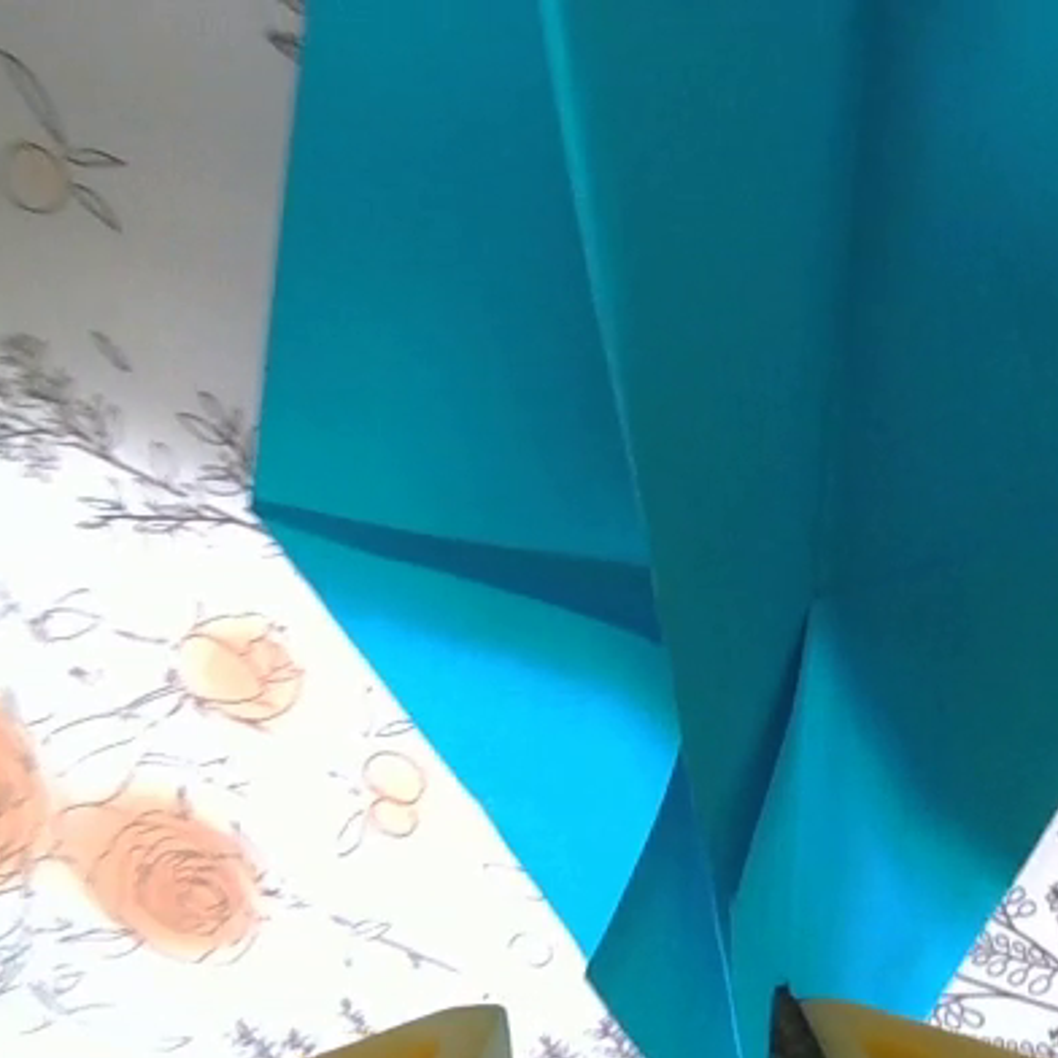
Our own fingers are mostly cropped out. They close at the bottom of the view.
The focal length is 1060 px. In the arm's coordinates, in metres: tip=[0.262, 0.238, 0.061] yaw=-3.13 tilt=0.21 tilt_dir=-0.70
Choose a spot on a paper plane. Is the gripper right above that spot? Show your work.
Paper plane: pixel (846, 460)
Spot straight below the gripper: (679, 910)
Gap right in the image ≈ 0.017 m
Gap up in the image ≈ 0.048 m
Image right, in the arm's axes = (cos(yaw), sin(yaw)) = (cos(-3.13), sin(-3.13)) = (-1.000, -0.012)
Image up, in the arm's axes = (-sin(yaw), cos(yaw)) = (0.012, -1.000)
Move = gap right * image right + gap up * image up = 0.017 * (-1.000, -0.012) + 0.048 * (0.012, -1.000) = (-0.016, -0.048) m
New position = tip + move = (0.262, 0.238) + (-0.016, -0.048) = (0.246, 0.190) m
Distance to move = sqrt((-0.016)^2 + (-0.048)^2) = 0.051 m
Lined up (within 0.02 m)? 0.051 >= 0.02, so no
